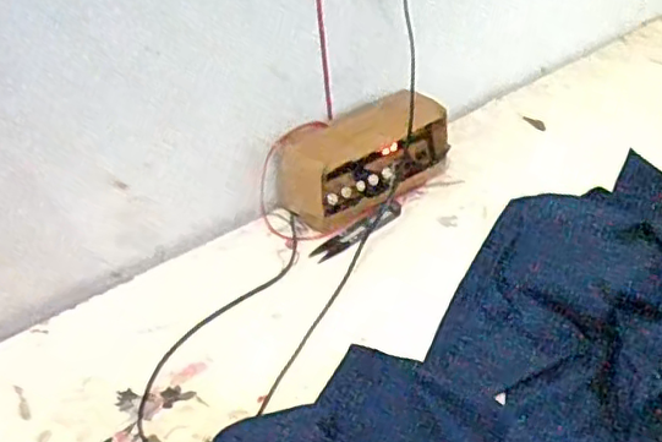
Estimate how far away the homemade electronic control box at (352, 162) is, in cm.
76.1
